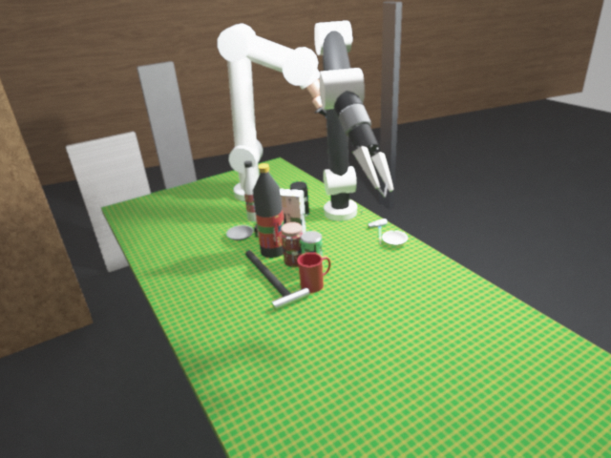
Q1. Give the 3D distance separating the bowl at (x=394, y=238) and the mug at (x=312, y=274). Measure in metres. Tell me briefly.
A1. ~0.40 m

Q2. Which of these is closer to the viewer: the mug at (x=312, y=274) or the bowl at (x=394, y=238)? Tell me briefly.
A2. The mug is nearer.

Q3. I'm wondering how far the hammer at (x=277, y=284) is from the spot at pixel (x=91, y=357). Measure in metres. Tell me briefly.
A3. Straight line: 1.35 m.

Q4. Tell me the distance from the viewpoint to the hammer at (x=277, y=284). Measure in metres. Tell me briefly.
A4. The depth is 1.36 m.

Q5. camera to the spot at pixel (x=85, y=418) distance pls
Measure in metres. Tell me briefly.
A5. Roughly 1.91 m.

